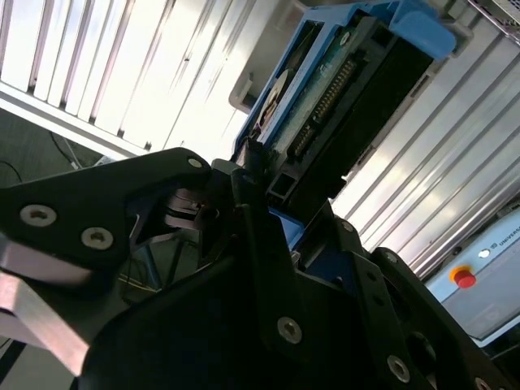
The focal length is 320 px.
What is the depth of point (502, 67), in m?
0.404
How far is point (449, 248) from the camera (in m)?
0.546
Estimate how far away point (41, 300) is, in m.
0.065
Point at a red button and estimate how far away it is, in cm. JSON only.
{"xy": [465, 279], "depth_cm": 50.7}
